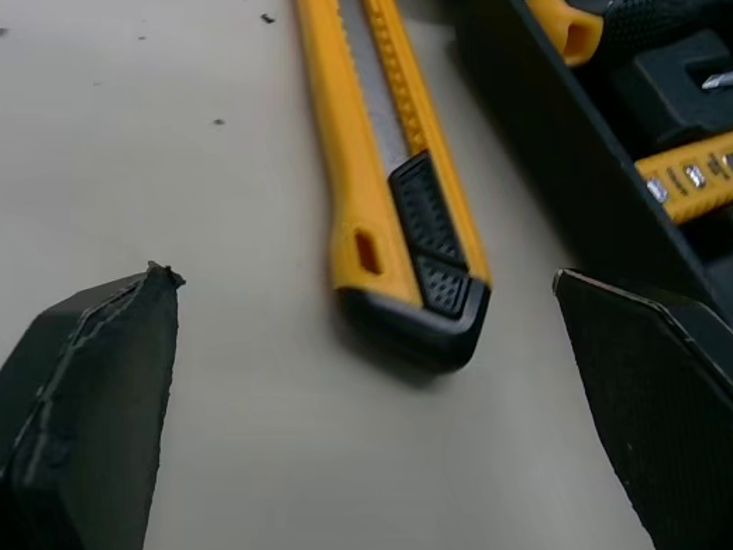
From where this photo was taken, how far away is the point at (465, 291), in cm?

The point at (465, 291) sits about 11.8cm away.

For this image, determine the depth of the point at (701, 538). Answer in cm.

Approximately 6.6cm.

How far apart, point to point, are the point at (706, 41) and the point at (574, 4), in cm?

It's about 4.9cm.

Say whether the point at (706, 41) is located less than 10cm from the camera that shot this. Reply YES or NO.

NO.

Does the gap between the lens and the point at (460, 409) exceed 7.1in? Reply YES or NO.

NO.

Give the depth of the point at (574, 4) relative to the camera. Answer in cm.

Around 15.2cm.

